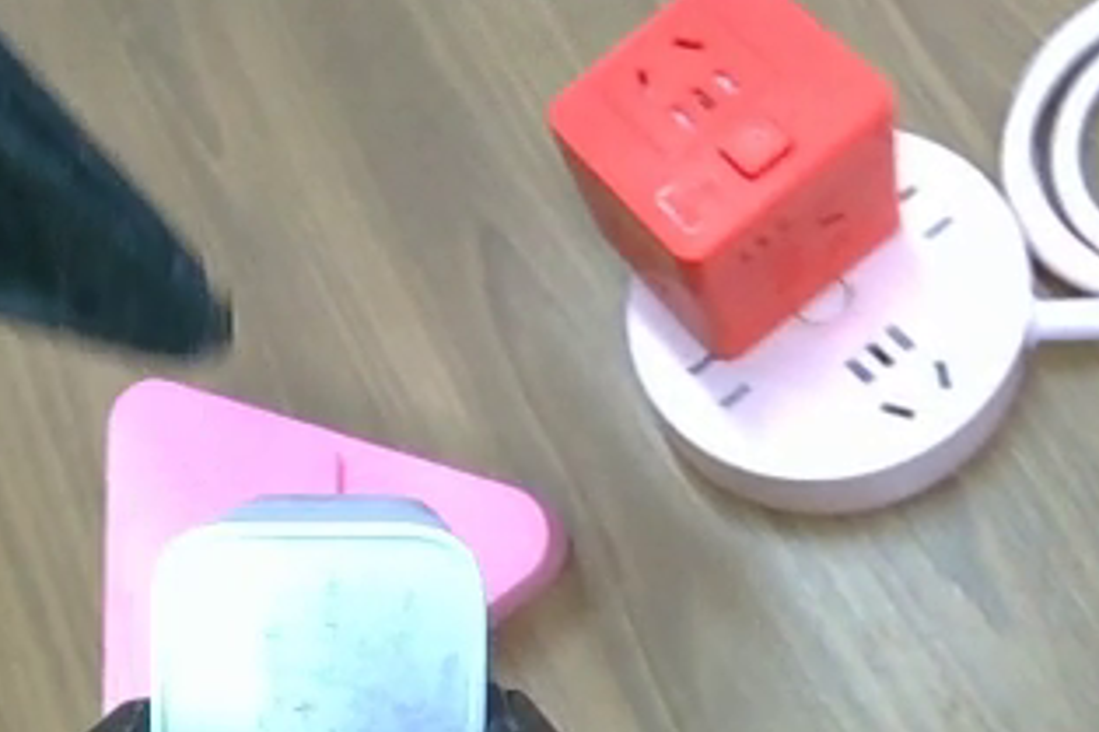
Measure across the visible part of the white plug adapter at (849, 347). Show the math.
Real size ≈ 9.7 cm
Endpoints: (676, 443), (1026, 250)
Apparent size = √((1026 - 676)² + (443 - 250)²) = 400 px
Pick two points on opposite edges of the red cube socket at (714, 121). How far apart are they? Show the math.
Real size ≈ 7.9 cm
Endpoints: (637, 29), (842, 272)
Apparent size = √((842 - 637)² + (272 - 29)²) = 318 px
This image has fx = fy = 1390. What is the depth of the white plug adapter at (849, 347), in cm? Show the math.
Distance = focal length × real size / apparent size = 1390 × 9.7 / 400 = 33.7 cm
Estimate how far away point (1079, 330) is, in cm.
34.2
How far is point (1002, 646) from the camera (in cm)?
34.2
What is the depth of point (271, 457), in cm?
38.9
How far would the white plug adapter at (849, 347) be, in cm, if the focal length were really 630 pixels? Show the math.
Distance = focal length × real size / apparent size = 630 × 9.7 / 400 = 15.3 cm
